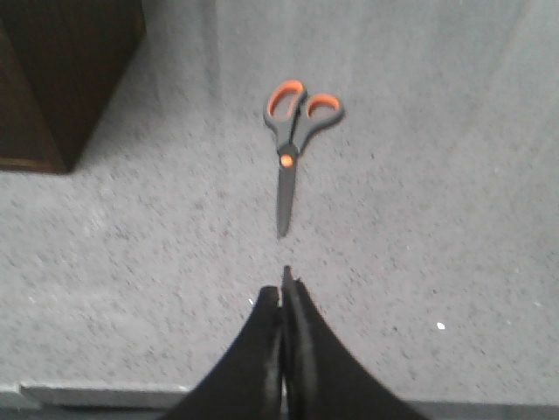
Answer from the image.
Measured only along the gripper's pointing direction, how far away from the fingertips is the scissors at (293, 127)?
Approximately 12.6 in.
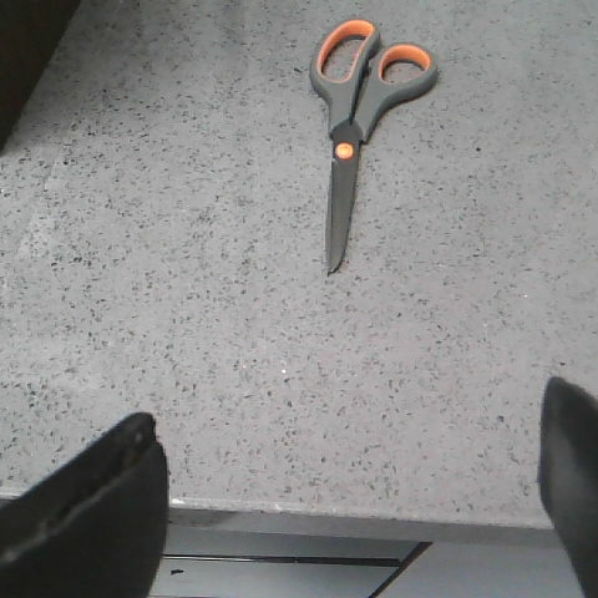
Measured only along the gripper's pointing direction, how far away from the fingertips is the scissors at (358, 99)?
Approximately 11.8 in.
